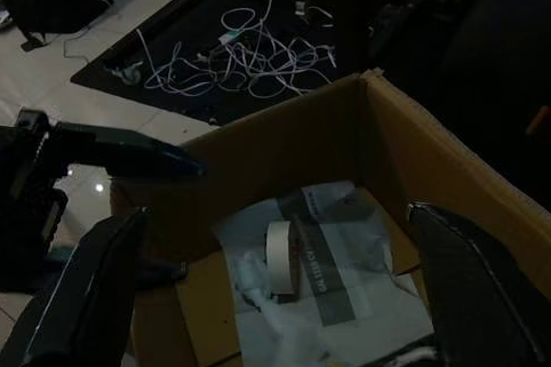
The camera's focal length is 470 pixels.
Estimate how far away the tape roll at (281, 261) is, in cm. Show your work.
Actual size ≈ 7.4 cm
Opposite edges: (281, 222), (281, 294)
Size in the image = 294 - 222 = 72 px
Distance from the camera = focal length · actual size / size in the image = 470 · 7.4 / 72 = 48.3 cm
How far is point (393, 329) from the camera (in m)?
0.46
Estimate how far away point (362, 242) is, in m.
0.52
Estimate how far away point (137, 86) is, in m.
1.70
